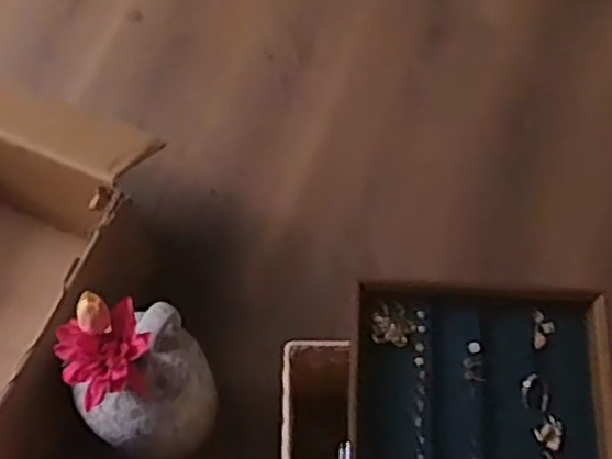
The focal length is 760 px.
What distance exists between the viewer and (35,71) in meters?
1.25

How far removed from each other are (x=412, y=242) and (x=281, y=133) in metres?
0.28

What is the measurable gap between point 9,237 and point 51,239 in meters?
0.06

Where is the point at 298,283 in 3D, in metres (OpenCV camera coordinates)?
(-0.015, 0.083, 1.149)

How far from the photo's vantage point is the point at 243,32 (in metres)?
1.32

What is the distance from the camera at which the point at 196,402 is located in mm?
862

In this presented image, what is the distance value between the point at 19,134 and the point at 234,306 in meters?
0.39

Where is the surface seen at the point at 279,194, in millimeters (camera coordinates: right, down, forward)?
(-45, -52, 1211)

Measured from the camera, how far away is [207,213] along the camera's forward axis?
1182 millimetres

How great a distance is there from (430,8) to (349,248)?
1.526 feet

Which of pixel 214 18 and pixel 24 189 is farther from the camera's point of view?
pixel 214 18

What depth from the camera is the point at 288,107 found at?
127.3 centimetres

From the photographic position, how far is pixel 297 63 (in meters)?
1.30

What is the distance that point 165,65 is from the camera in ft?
4.18

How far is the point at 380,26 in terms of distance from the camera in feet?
4.39

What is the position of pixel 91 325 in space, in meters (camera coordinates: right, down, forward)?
(-0.221, 0.099, 0.759)

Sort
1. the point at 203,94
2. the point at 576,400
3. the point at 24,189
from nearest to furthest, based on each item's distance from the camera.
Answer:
the point at 576,400 < the point at 24,189 < the point at 203,94

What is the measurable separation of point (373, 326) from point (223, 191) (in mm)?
501

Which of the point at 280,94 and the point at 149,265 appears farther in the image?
the point at 280,94

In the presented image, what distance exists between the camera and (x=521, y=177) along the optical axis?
3.721 feet

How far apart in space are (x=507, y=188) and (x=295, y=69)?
1.316ft

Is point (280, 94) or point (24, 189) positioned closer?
point (24, 189)

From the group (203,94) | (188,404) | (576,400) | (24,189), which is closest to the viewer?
(576,400)
